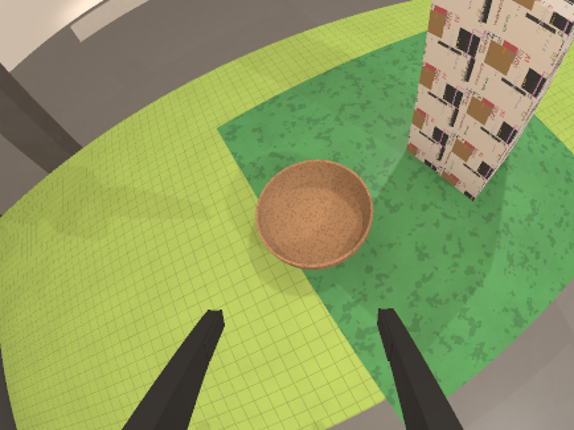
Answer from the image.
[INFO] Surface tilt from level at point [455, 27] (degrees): 90
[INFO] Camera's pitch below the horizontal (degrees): 63
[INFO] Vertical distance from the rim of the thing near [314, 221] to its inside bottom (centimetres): 2.6
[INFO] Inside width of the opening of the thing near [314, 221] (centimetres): 10.7
